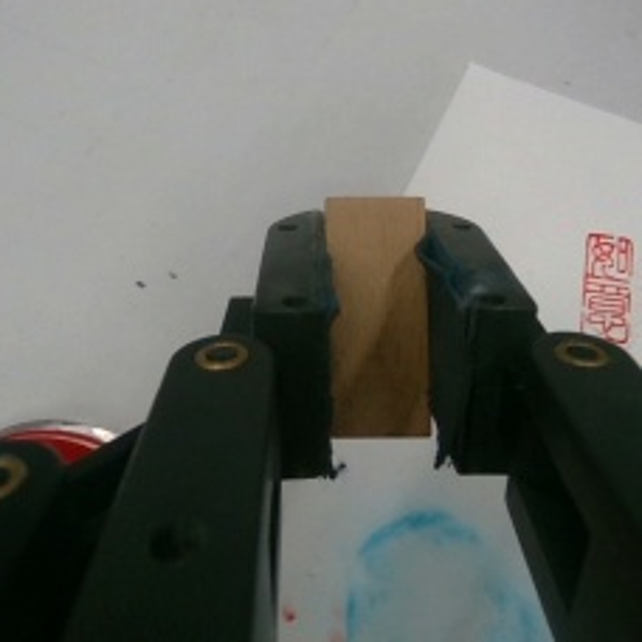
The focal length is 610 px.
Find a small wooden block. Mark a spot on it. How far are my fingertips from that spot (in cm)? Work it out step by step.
Where the fingertips would meet: at (365, 278), depth ≈ 10.8 cm
Small wooden block: at (373, 226), depth ≈ 9.8 cm
Ahead = object depth - fingertip depth = 9.8 - 10.8 = -1.0 cm
Right of the fingertips ≈ 0.1 cm
Down from the fingertips ≈ -0.8 cm
Straight-line distance = sqrt(ahead^2 + right^2 + down^2) = sqrt((-1.0)^2 + 0.1^2 + (-0.8)^2) = 1.3 cm
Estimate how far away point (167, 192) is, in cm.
19.0
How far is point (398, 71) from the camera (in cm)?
19.9
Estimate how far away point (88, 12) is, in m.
0.214
